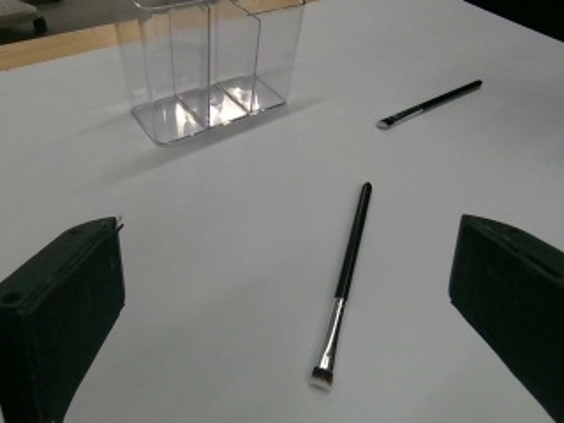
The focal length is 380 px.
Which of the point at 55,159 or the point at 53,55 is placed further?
the point at 53,55

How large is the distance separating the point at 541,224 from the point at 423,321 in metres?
0.134

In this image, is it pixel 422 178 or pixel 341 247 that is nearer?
pixel 341 247

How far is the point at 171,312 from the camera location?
199mm

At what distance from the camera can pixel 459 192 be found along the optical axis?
0.296 metres

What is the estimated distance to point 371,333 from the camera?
20.9 cm

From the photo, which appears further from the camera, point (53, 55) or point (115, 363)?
point (53, 55)

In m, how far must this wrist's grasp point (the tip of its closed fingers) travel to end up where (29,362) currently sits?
0.071

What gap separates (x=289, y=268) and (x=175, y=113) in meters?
0.139

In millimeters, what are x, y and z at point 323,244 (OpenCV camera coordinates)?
(25, 21, 245)

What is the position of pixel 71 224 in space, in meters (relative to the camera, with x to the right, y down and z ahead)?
(-0.131, 0.008, 0.226)

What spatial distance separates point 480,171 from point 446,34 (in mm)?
264

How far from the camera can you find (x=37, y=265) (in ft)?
0.218

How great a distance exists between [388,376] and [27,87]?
35.4 centimetres

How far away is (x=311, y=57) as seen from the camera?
410 mm

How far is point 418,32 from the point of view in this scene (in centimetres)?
48.7

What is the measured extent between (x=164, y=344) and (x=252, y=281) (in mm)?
59

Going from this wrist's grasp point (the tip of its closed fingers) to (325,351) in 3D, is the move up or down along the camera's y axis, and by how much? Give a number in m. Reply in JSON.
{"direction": "down", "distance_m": 0.063}

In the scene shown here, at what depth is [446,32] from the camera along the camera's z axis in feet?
1.630

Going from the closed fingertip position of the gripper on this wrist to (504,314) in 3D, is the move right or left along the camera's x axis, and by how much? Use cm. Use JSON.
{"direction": "right", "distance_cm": 4.6}

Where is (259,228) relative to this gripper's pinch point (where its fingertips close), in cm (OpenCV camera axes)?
(-1.4, 0.3, 13.3)

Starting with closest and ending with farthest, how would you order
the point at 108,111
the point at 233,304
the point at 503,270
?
the point at 503,270, the point at 233,304, the point at 108,111

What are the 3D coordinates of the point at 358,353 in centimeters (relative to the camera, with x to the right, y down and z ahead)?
(3.9, 7.3, 20.1)

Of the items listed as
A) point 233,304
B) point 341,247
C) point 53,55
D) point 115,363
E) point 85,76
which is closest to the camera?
point 115,363

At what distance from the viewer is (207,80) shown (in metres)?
0.266

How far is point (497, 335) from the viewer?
3.32 inches

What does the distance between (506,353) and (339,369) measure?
0.405 feet
